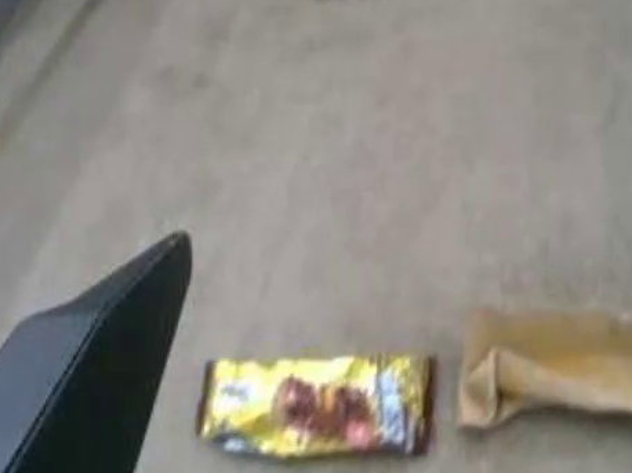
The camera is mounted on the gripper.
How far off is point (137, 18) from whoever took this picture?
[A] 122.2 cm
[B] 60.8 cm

[A]

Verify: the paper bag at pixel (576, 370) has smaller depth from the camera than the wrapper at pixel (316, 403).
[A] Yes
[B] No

[A]

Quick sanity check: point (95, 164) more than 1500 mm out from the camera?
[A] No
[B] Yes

[A]

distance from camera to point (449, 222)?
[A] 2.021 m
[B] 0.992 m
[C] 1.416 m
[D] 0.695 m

[D]

